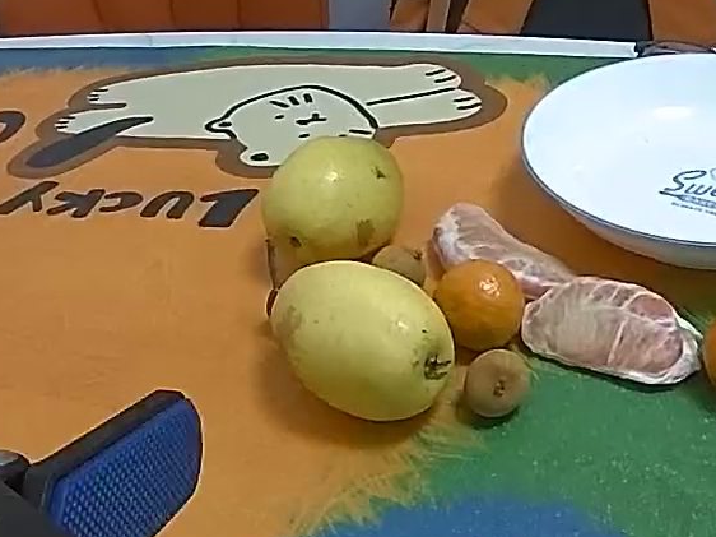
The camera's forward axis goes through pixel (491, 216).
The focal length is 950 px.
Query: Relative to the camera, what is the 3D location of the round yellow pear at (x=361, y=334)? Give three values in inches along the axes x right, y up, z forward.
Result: -2.1, -2.4, 13.9
